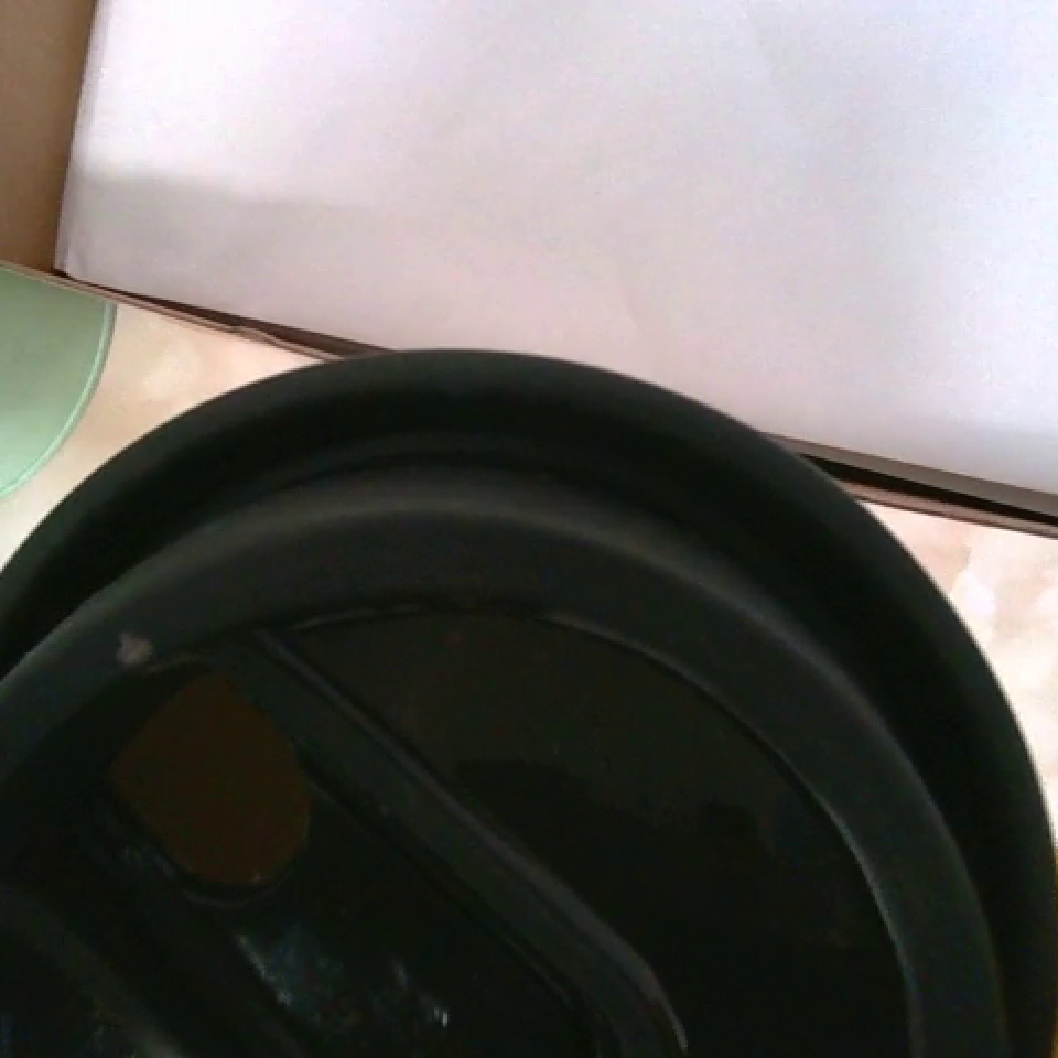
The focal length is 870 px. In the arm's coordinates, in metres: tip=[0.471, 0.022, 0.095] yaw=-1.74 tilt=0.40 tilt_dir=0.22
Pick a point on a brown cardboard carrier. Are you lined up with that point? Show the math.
Brown cardboard carrier: pixel (38, 42)
Where the gripper would land: (458, 865)
Offset right in the image ≈ -0.064 m
Offset up in the image ≈ 0.104 m
Image right, in the arm's axes = (cos(yaw), sin(yaw)) = (cos(-1.74), sin(-1.74)) = (-0.168, -0.986)
Image up, in the arm's axes = (-sin(yaw), cos(yaw)) = (0.986, -0.168)
Move = offset right · image right + offset up · image up = -0.064 · (-0.168, -0.986) + 0.104 · (0.986, -0.168) = (0.113, 0.046) m
Target = tip + move = (0.471, 0.022) + (0.113, 0.046) = (0.584, 0.068) m
Length of the move = √(0.113² + 0.046²) = 0.122 m
Lined up (within 0.02 m)? 0.122 ≥ 0.02, so no
